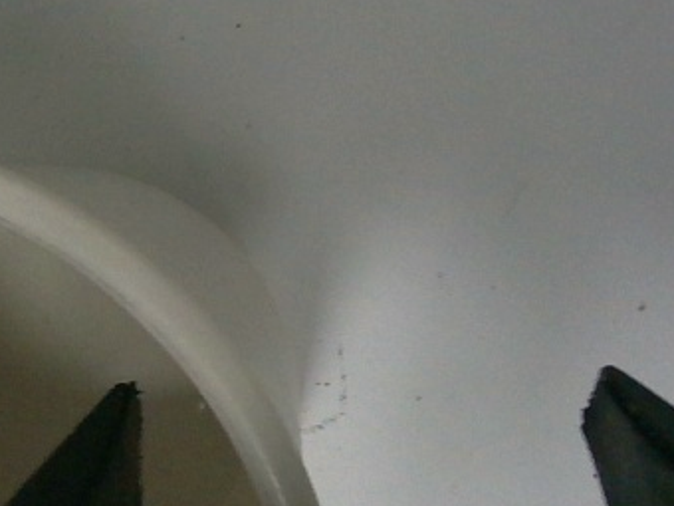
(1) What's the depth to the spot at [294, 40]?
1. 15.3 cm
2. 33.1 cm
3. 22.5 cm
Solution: 1
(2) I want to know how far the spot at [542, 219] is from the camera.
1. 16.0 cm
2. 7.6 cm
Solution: 1
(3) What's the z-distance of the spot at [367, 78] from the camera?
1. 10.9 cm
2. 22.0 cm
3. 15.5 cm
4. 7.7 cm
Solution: 3
